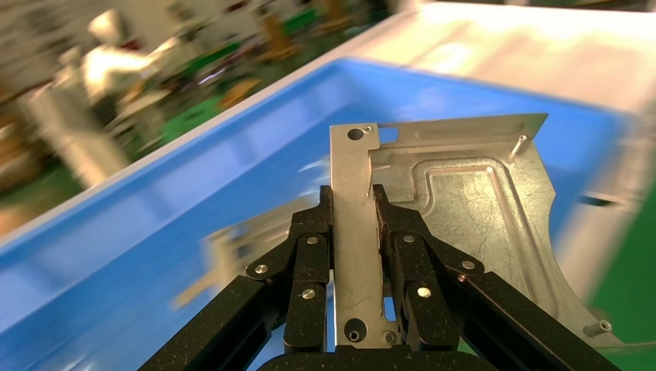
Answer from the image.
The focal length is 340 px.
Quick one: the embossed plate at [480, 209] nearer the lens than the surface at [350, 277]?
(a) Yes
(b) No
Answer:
(b)
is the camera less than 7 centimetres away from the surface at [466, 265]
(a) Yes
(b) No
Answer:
(b)
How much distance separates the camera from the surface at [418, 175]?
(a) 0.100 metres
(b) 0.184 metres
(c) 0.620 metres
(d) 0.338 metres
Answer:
(b)
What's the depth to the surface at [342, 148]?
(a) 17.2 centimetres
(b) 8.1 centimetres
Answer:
(a)
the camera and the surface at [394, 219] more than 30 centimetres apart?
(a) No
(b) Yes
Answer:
(a)
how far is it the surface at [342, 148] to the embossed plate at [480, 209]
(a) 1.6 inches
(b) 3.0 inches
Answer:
(b)
